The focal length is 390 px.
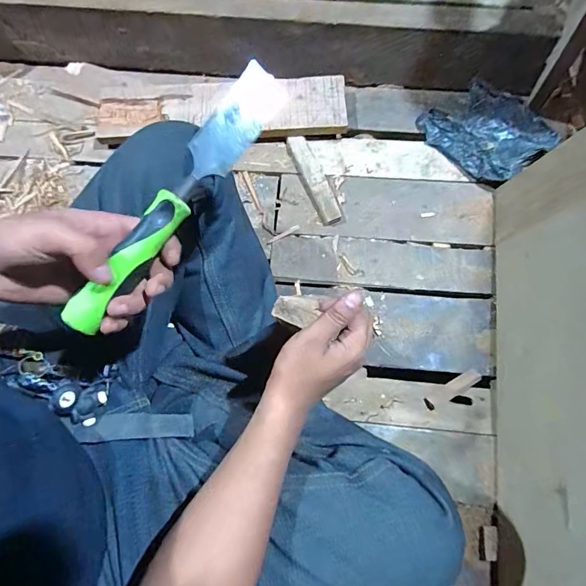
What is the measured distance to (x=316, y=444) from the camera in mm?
396

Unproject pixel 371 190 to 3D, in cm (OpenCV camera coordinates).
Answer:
(14.7, -19.2, 73.7)

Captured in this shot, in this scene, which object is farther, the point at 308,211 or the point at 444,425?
the point at 308,211

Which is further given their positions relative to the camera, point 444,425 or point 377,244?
point 377,244

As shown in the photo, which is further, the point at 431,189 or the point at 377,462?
the point at 431,189

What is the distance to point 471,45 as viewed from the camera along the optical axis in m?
0.718

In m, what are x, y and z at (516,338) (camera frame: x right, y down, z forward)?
(0.336, 0.069, 0.588)

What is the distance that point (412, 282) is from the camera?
680 mm

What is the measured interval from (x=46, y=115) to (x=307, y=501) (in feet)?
2.852

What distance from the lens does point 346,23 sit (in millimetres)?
711

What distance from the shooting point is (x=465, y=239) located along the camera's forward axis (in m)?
0.700

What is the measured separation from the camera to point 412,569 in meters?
0.325

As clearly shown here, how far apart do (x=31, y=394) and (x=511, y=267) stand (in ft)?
2.198

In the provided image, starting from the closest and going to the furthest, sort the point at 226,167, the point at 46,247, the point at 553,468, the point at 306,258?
the point at 46,247, the point at 226,167, the point at 553,468, the point at 306,258

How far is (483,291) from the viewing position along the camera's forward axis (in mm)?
673

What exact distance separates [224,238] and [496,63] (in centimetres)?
64.1

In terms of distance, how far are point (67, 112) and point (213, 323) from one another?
60.5 cm

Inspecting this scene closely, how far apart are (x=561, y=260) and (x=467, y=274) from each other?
0.150m

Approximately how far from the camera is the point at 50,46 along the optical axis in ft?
2.612

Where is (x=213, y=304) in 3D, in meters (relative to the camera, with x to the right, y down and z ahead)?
(-0.104, 0.015, 0.509)

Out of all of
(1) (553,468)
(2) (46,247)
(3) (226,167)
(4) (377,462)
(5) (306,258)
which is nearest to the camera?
(2) (46,247)

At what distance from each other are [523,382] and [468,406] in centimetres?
8.8

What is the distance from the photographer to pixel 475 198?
0.725m
